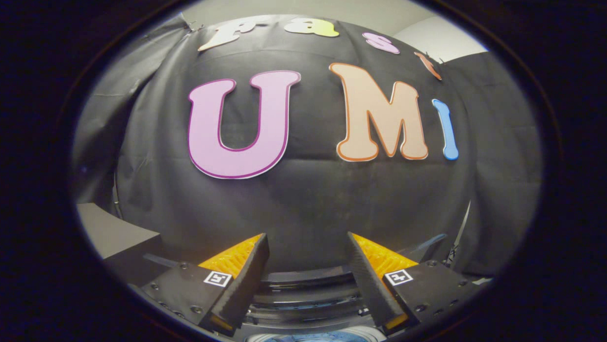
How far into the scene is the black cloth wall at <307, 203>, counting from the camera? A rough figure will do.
I'd estimate 36 centimetres.
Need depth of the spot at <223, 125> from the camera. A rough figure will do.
Roughly 35 centimetres from the viewpoint.
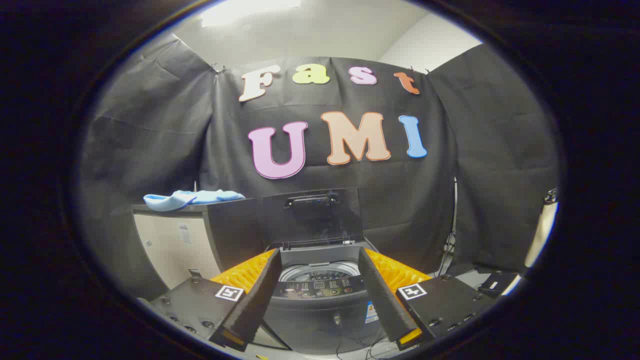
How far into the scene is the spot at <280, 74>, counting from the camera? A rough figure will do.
I'd estimate 78 centimetres.
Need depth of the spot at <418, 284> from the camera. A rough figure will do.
Roughly 6 centimetres from the viewpoint.
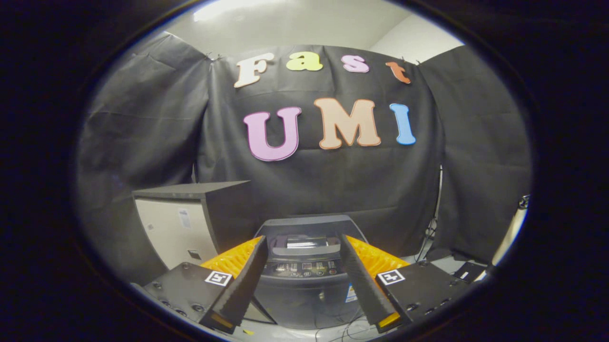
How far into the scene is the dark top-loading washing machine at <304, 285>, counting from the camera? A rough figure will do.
I'd estimate 30 centimetres.
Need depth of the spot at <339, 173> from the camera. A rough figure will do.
Roughly 76 centimetres from the viewpoint.
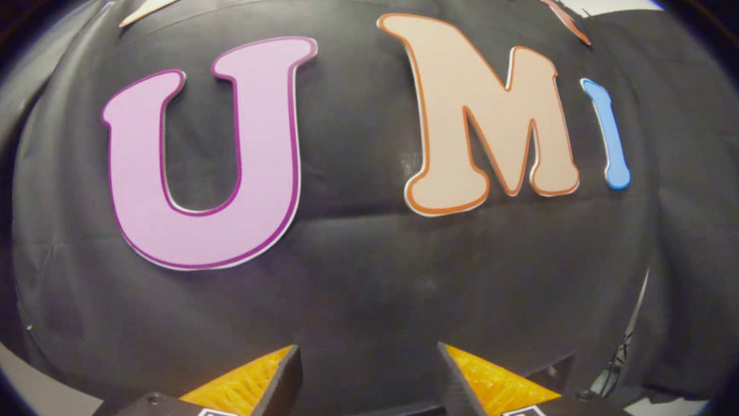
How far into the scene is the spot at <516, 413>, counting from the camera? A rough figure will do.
I'd estimate 5 centimetres.
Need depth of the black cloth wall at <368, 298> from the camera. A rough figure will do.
Roughly 30 centimetres from the viewpoint.
